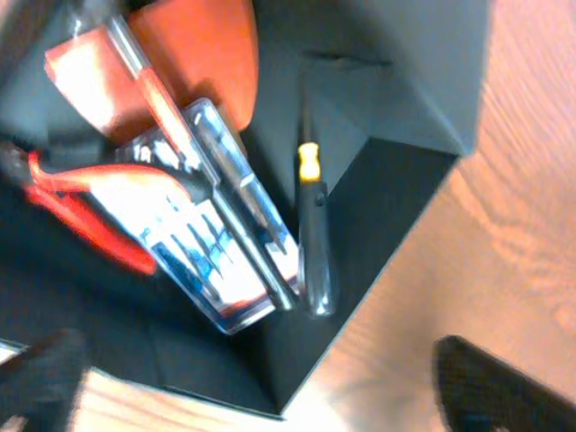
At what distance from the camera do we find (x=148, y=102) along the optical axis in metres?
0.164

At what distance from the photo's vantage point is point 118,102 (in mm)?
172

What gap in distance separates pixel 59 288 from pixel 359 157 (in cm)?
20.0

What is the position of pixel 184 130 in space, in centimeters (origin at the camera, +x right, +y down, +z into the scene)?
(-4.6, -3.8, 16.9)

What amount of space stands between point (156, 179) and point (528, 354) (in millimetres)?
571

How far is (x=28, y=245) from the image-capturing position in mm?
187

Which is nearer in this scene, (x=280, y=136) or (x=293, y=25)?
(x=293, y=25)

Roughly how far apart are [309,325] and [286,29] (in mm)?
171

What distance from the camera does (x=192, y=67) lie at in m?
0.184

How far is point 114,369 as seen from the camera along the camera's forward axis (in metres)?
0.153

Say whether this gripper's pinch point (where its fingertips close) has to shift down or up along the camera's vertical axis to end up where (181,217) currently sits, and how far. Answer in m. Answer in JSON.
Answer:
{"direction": "up", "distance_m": 0.033}

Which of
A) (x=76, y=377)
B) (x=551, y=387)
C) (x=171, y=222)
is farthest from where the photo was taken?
(x=551, y=387)

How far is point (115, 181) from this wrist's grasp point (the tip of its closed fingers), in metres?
0.111

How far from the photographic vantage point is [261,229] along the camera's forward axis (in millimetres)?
213

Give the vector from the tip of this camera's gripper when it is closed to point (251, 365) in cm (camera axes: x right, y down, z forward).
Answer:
(-1.6, 5.9, 14.6)

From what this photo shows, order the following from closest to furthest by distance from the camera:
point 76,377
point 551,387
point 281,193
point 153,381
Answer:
point 76,377
point 153,381
point 281,193
point 551,387

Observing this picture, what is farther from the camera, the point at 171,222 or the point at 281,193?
the point at 281,193

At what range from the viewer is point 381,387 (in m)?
0.395

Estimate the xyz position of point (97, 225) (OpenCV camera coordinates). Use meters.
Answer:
(-0.097, 0.005, 0.193)

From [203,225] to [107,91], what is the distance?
3.14 inches

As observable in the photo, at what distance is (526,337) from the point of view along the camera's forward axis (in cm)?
52.1

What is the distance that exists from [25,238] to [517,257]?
464 millimetres

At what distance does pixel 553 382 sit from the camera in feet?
2.036

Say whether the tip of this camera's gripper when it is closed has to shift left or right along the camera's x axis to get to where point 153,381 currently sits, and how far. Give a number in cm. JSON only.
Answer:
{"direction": "left", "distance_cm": 5.1}

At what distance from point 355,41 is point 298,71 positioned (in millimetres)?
58

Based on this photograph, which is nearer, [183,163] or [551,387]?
[183,163]

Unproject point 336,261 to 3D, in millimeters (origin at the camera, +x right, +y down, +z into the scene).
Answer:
(29, 27, 240)
